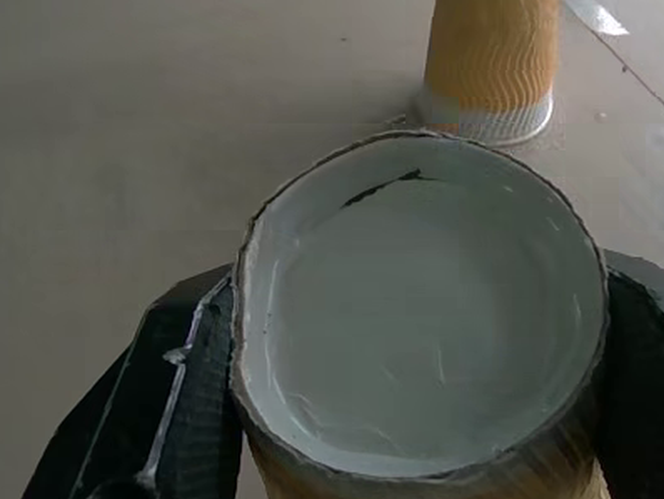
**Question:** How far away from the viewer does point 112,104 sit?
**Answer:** 35.4 centimeters

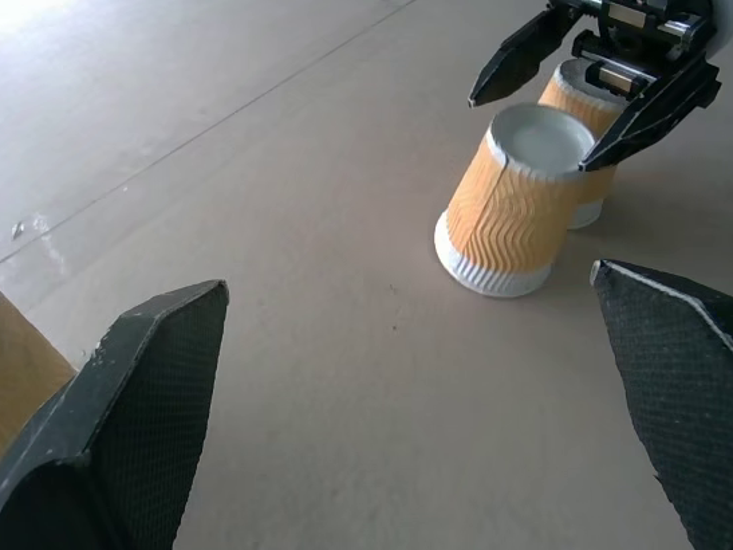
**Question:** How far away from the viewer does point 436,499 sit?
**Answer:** 20.8 centimeters

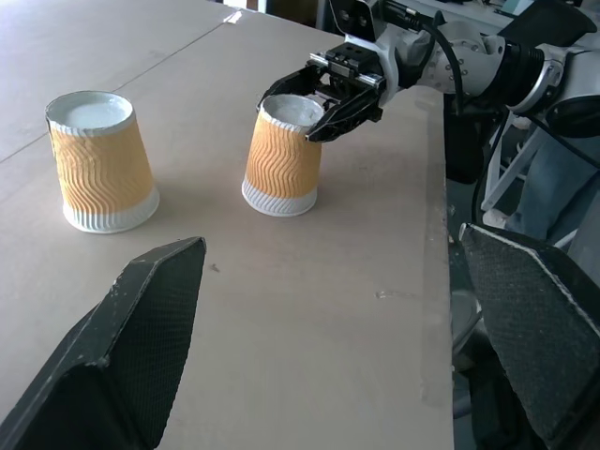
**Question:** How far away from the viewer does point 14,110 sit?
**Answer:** 35.7 centimeters

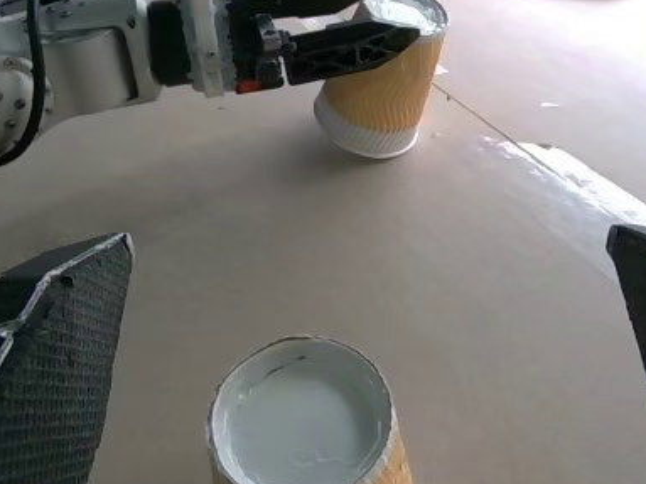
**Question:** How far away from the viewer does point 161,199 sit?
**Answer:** 39.4 centimeters

